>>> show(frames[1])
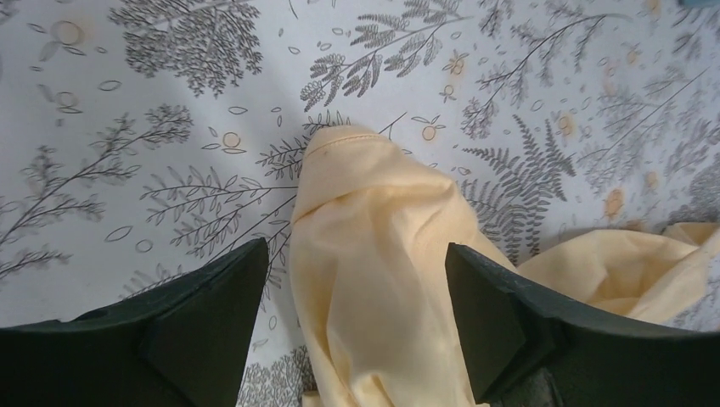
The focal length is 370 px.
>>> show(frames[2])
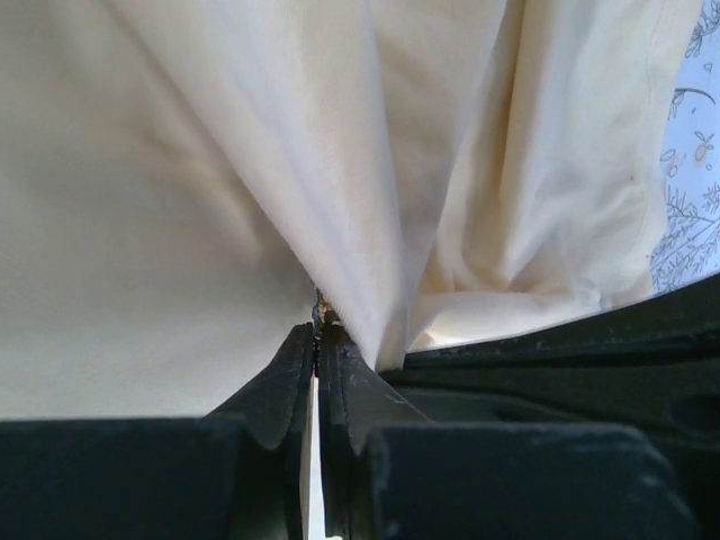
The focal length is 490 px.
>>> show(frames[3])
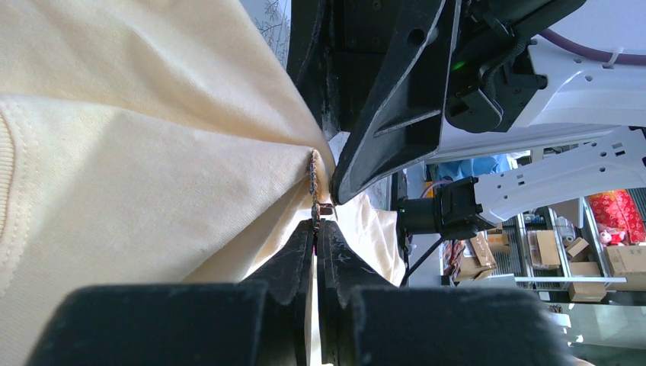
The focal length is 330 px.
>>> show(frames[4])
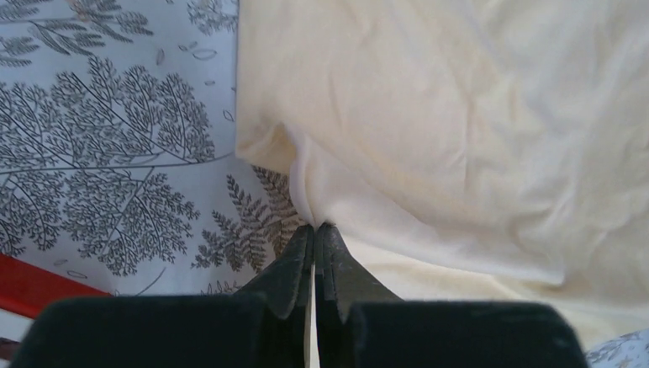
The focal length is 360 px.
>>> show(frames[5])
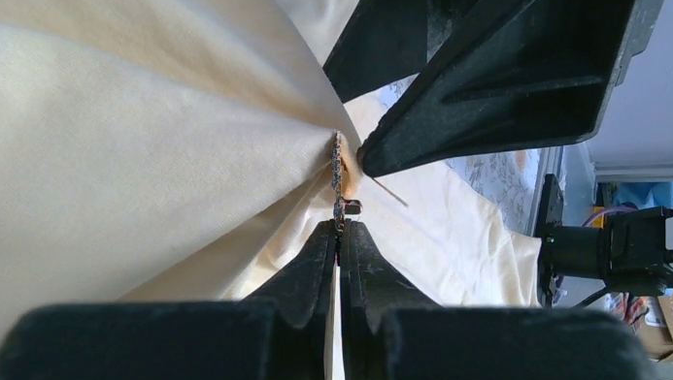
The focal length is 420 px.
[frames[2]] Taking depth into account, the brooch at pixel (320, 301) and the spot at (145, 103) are 0.07m apart.
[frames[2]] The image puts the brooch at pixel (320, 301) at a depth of 0.14m.
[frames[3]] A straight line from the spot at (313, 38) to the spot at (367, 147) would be 0.07m long.
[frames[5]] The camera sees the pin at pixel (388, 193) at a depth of 0.27m.
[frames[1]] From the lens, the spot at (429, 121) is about 0.21m away.
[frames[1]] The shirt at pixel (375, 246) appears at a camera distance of 0.16m.
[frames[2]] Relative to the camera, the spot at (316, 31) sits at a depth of 0.12m.
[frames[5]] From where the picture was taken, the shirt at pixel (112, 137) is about 0.14m away.
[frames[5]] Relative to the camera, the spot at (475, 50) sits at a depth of 0.11m.
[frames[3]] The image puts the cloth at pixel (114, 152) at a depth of 0.14m.
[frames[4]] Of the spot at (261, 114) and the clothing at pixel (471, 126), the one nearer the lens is the spot at (261, 114).
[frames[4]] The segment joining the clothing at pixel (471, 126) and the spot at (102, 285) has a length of 0.23m.
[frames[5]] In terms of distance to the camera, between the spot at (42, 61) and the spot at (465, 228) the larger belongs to the spot at (465, 228).
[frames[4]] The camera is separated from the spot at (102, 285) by 0.18m.
